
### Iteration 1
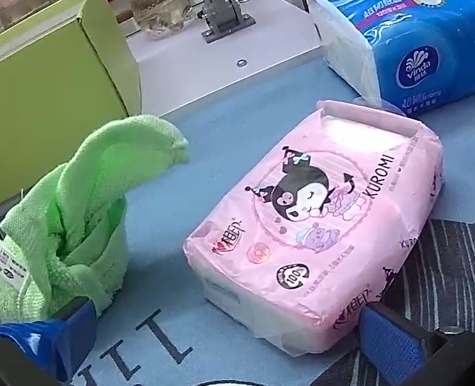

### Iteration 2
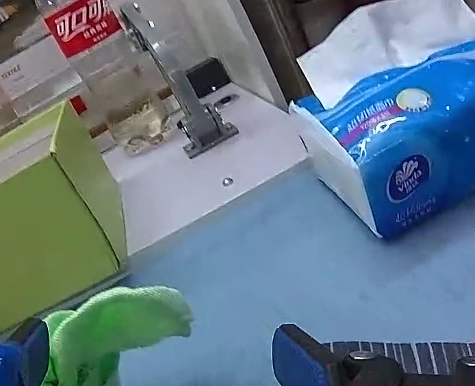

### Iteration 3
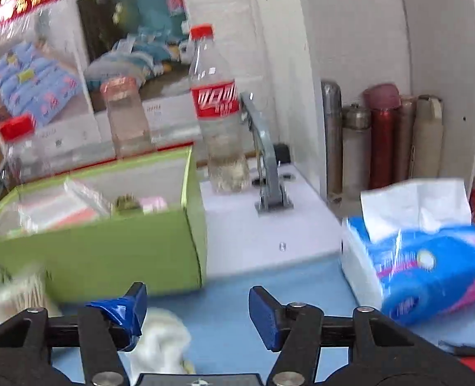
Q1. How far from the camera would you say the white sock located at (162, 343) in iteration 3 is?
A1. 7.2 in

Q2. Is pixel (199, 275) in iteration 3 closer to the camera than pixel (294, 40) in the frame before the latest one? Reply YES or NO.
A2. YES

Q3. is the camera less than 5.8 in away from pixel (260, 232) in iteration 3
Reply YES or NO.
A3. NO

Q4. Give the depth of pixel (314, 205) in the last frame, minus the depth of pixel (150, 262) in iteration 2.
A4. 2.3 in

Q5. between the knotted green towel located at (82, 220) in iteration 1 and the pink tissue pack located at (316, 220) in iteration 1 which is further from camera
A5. The knotted green towel

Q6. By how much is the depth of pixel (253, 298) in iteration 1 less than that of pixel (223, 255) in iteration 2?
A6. 6.3 in

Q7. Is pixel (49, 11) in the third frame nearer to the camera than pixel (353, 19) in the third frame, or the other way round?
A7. Pixel (49, 11) in the third frame

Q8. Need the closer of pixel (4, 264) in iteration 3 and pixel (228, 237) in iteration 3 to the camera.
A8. Pixel (4, 264) in iteration 3

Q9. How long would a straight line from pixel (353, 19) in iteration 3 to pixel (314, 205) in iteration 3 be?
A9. 15.8 in

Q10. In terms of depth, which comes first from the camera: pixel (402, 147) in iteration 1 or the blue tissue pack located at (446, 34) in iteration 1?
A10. Pixel (402, 147) in iteration 1

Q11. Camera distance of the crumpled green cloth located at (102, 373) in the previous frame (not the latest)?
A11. 8.4 in

